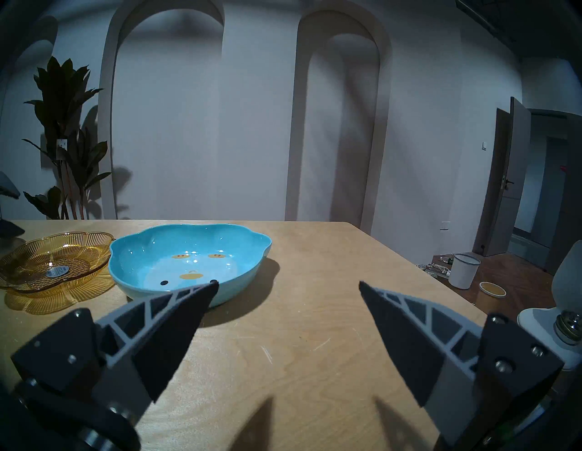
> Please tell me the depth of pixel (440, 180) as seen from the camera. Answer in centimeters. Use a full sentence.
Pixel (440, 180) sits 197.3 cm from the camera.
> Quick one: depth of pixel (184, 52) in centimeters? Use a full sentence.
Pixel (184, 52) is at a depth of 136.6 cm.
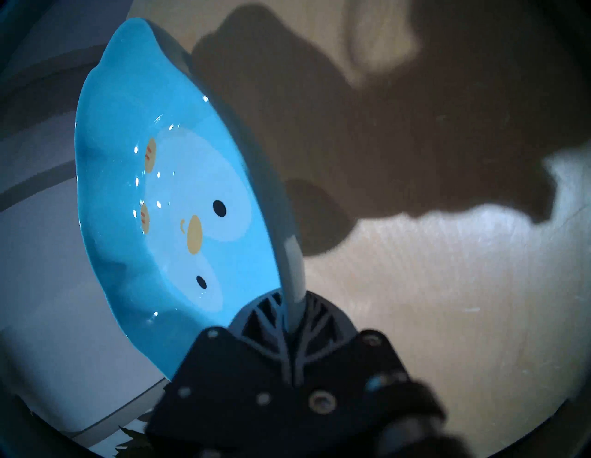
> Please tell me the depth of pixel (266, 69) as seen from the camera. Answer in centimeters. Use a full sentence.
Pixel (266, 69) sits 15.6 cm from the camera.
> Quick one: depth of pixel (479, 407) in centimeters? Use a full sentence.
Pixel (479, 407) is at a depth of 14.5 cm.
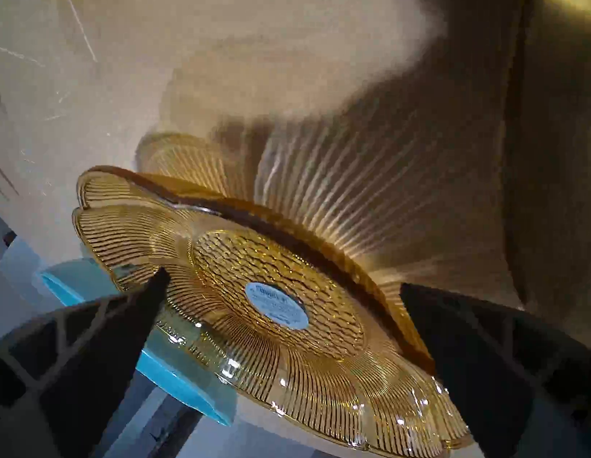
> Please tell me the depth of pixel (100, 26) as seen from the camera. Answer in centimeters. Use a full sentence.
Pixel (100, 26) sits 11.5 cm from the camera.
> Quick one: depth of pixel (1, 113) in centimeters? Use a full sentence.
Pixel (1, 113) is at a depth of 22.9 cm.
